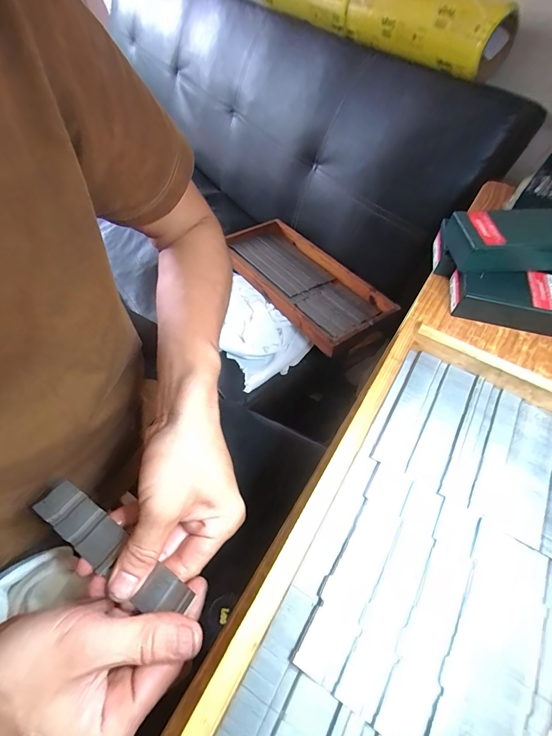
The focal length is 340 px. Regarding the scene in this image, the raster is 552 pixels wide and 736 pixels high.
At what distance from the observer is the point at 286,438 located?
0.525 metres

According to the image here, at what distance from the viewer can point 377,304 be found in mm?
757

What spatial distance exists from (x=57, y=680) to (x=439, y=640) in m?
0.206

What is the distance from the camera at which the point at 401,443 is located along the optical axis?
26.3cm

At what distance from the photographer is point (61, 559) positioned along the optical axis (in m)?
0.297

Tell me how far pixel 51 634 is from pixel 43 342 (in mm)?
178

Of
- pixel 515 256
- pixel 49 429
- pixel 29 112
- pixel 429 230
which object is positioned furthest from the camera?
pixel 429 230

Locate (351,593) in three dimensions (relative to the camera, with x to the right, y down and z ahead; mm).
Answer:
(46, 139, 208)

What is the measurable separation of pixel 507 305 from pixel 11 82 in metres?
0.394

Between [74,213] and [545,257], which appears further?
[545,257]

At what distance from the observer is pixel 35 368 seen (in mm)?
246

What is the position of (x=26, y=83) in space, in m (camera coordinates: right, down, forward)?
(-0.131, -0.149, 0.177)

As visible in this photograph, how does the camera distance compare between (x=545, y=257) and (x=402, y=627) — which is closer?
(x=402, y=627)

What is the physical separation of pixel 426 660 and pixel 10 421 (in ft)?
1.001

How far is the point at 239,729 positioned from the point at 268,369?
58.6 centimetres

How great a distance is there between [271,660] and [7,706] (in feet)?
0.429

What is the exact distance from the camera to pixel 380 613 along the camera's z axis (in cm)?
20.3

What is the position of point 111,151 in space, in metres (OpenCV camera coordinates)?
(-0.118, -0.155, 0.243)

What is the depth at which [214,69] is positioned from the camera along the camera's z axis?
3.449ft

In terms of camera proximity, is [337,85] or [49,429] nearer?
[49,429]

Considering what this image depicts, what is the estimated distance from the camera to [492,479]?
0.252m

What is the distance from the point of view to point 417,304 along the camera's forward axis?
0.362m

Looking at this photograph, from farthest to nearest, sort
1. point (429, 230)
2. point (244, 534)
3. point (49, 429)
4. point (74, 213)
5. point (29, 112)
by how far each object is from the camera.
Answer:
point (429, 230) → point (244, 534) → point (49, 429) → point (74, 213) → point (29, 112)
